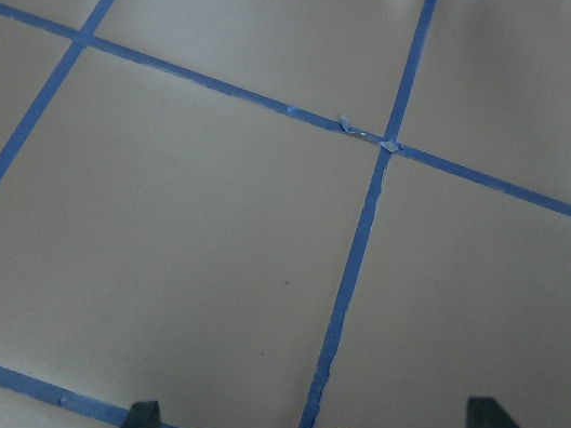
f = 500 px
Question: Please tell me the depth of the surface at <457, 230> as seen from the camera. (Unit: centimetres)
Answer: 36.6 cm.

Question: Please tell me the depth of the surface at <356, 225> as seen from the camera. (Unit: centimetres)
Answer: 35.5 cm.

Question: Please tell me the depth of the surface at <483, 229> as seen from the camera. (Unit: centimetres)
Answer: 36.9 cm.

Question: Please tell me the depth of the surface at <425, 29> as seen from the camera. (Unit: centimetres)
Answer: 43.6 cm.

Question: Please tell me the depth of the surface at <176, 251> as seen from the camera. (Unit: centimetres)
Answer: 32.8 cm.

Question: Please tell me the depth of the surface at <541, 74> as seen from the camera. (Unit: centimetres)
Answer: 43.7 cm.

